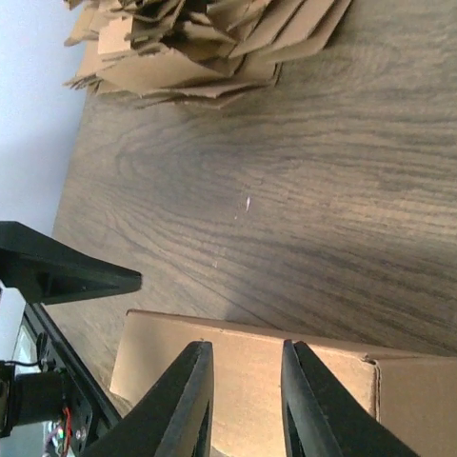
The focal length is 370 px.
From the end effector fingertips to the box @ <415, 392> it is 8.5 centimeters.
